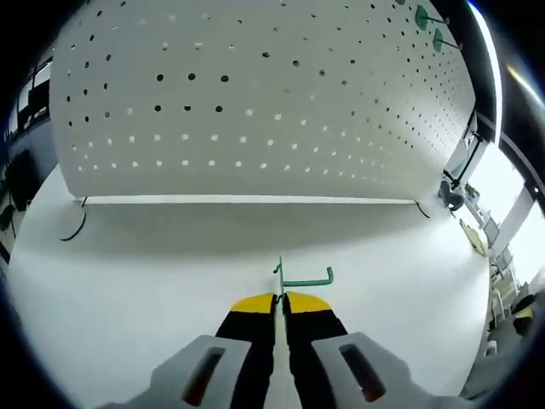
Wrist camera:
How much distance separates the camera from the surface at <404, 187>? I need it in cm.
30.3 cm
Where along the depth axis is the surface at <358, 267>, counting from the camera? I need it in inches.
7.1 in
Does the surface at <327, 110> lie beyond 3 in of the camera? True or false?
true
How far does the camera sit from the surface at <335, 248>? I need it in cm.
19.3 cm
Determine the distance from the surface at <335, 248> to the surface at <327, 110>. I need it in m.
0.147 m
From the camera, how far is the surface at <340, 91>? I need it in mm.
137 mm
